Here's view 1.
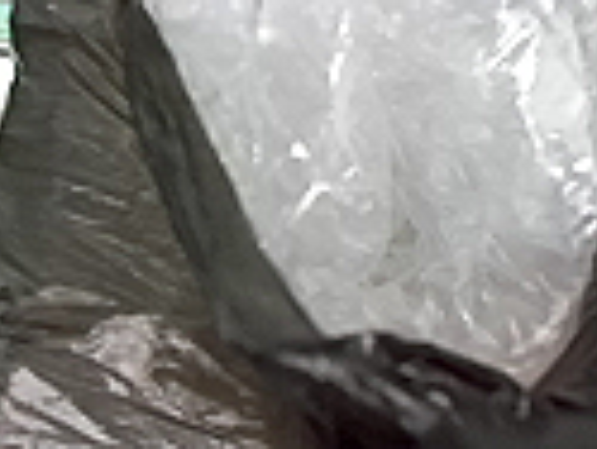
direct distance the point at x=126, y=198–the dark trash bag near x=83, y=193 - 15 millimetres.
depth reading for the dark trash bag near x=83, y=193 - 153 millimetres.
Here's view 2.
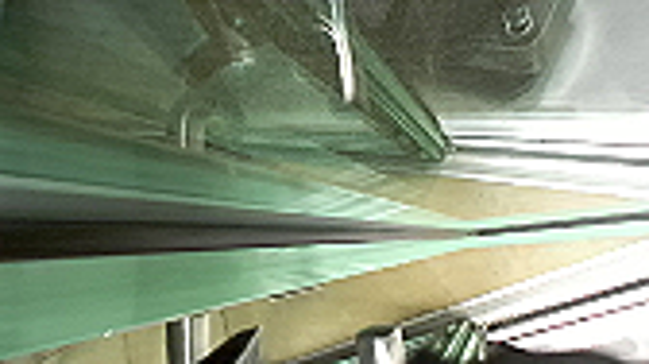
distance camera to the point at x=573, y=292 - 906 millimetres.
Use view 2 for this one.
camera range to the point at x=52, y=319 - 80 millimetres.
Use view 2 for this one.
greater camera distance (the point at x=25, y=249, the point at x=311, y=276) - The point at x=311, y=276.
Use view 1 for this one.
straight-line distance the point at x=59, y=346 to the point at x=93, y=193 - 52 millimetres.
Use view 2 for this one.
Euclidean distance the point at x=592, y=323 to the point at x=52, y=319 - 1129 millimetres.
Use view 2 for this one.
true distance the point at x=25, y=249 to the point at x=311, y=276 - 134 millimetres.
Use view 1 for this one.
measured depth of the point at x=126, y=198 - 153 millimetres.
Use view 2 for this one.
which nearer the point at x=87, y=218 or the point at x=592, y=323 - The point at x=87, y=218.
